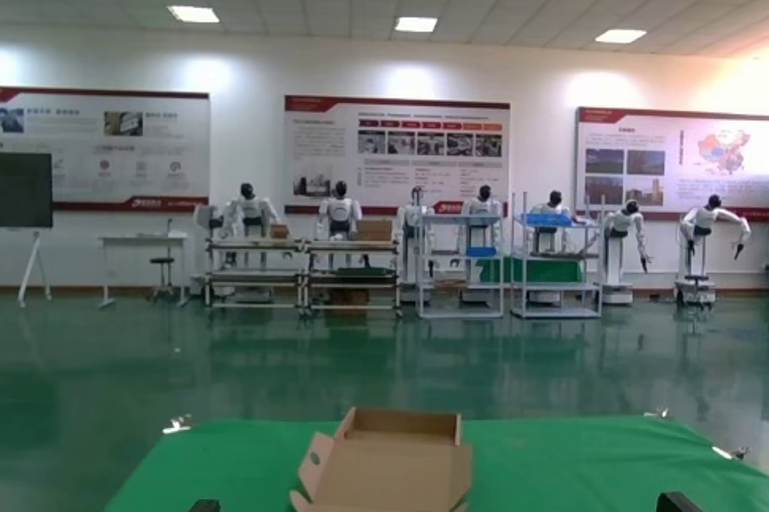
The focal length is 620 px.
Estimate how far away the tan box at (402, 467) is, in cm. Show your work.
Real size ≈ 29.7 cm
Edges: (302, 461), (471, 472)
Apparent size = √((471 − 302)² + (472 − 461)²) = 169 px
Distance from the camera = focal length × real size / apparent size = 620 × 29.7 / 169 = 109.0 cm
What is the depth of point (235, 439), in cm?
131.4
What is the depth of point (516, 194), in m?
8.55
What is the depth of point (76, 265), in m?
7.90
